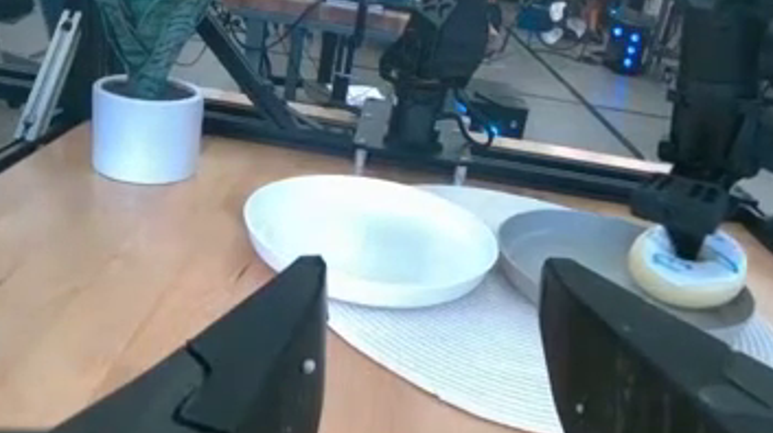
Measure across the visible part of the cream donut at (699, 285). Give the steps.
True size ≈ 8.7 cm
Edge pixels: (628, 262), (746, 275)
Apparent size = √((746 − 628)² + (275 − 262)²) = 119 px
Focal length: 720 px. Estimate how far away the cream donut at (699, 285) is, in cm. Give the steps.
Distance from the camera = focal length × true size ÷ apparent size = 720 × 8.7 ÷ 119 = 52.6 cm
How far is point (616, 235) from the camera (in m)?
0.620
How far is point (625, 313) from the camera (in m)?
0.085
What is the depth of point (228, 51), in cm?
74.2
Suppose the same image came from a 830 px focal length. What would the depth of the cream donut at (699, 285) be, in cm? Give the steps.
Distance from the camera = focal length × true size ÷ apparent size = 830 × 8.7 ÷ 119 = 60.7 cm
